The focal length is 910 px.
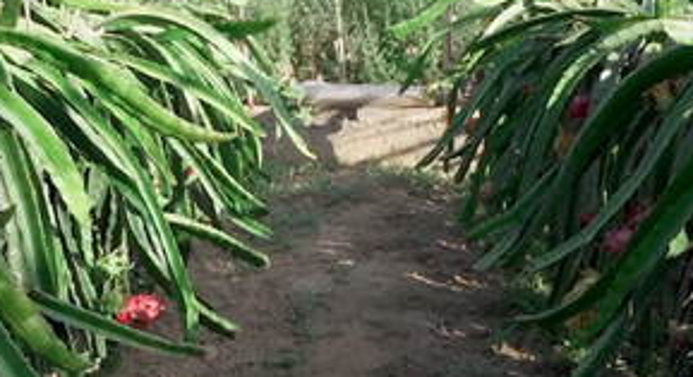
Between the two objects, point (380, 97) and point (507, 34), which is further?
point (380, 97)

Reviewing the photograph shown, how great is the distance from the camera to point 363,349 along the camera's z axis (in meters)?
2.33

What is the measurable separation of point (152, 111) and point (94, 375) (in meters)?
0.89

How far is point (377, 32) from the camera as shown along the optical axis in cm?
550

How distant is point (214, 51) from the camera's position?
2.75 metres

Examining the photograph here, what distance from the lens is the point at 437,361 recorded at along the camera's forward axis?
2.24 meters

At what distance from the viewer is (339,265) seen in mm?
2931

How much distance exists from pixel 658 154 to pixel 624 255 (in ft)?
0.87

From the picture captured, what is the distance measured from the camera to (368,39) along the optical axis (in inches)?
213

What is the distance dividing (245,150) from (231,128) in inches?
4.3

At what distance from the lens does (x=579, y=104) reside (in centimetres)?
193

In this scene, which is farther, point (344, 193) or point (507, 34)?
point (344, 193)

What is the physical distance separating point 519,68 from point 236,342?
107 cm

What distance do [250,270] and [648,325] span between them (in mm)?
1407

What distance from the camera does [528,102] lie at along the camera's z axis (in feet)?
7.17

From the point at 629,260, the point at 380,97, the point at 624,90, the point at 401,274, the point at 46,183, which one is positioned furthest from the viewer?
the point at 380,97

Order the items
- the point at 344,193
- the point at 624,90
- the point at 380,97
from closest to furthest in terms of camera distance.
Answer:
the point at 624,90
the point at 344,193
the point at 380,97

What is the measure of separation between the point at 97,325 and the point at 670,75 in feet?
3.06

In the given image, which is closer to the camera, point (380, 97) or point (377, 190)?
point (377, 190)

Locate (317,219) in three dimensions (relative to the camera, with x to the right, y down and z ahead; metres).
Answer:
(-0.11, 0.12, 3.41)

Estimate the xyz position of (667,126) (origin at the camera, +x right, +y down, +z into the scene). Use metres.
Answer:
(0.47, -0.09, 1.33)

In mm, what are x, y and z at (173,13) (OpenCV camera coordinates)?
(-460, -466, 2396)

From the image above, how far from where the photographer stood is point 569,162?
151cm
